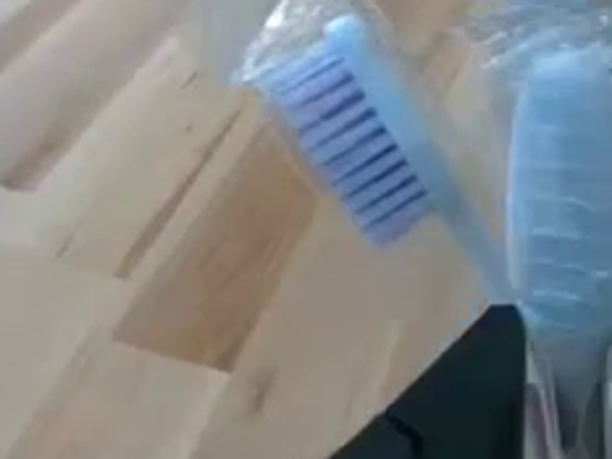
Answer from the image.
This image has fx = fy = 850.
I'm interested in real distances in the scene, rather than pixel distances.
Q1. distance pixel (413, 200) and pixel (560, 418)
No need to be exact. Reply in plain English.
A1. Roughly 4 cm in a straight line.

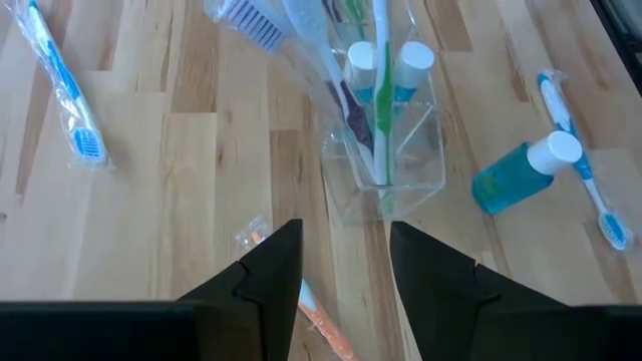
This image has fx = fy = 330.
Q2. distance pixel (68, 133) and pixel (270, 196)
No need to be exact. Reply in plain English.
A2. Roughly 17 cm in a straight line.

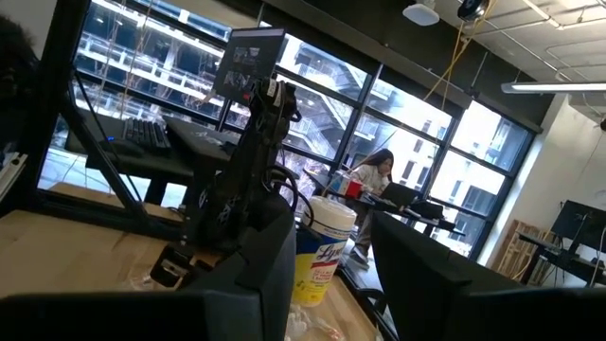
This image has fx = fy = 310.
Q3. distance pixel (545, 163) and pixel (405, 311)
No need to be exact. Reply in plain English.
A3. Roughly 587 cm in a straight line.

